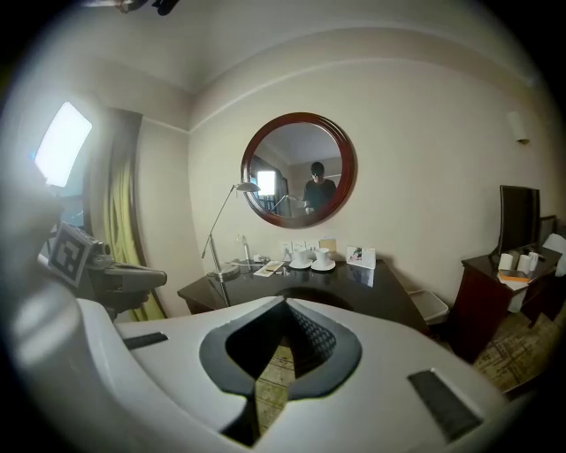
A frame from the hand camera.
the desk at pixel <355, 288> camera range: 20.0 inches
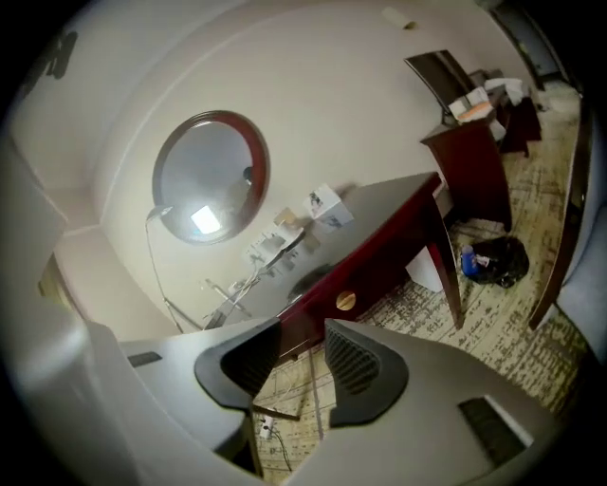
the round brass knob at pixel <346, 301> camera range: 10.0 inches
